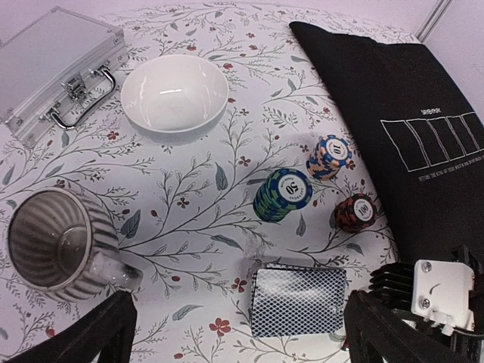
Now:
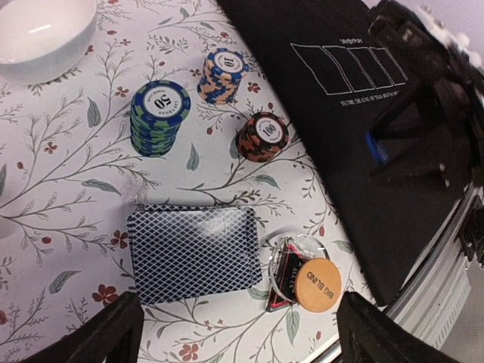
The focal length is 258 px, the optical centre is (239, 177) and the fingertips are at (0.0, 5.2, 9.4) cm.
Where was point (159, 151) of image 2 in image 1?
[276, 219]
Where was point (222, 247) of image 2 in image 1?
[318, 300]
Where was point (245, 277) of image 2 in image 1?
[331, 323]
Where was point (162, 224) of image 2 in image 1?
[278, 279]
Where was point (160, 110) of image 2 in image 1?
[290, 195]
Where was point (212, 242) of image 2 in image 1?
[312, 295]
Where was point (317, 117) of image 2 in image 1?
[398, 193]
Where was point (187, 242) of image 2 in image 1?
[294, 294]
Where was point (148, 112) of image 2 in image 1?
[282, 196]
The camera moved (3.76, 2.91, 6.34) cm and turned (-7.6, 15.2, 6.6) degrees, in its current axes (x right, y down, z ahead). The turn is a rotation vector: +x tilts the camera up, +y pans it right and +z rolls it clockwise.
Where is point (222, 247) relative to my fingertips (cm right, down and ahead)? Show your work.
In image 1: (318, 300)
Lens distortion: too large to triangulate
Depth by eye: about 18.6 cm
Right of the camera: about -1.3 cm
Down from the camera: about 5.2 cm
From the fingertips = (right, down, depth) - fingertips = (-1.3, 5.2, 18.6) - (0.0, 5.2, 9.4) = (-1.3, 0.0, 9.2) cm
Would the fingertips close on that exact spot? no
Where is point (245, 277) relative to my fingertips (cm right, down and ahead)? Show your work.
In image 1: (331, 323)
Lens distortion: too large to triangulate
Depth by eye: about 18.3 cm
Right of the camera: about 0.4 cm
Down from the camera: about 7.4 cm
From the fingertips = (right, down, depth) - fingertips = (0.4, 7.4, 18.3) - (0.0, 5.2, 9.4) = (0.4, 2.2, 8.9) cm
Would the fingertips close on that exact spot? no
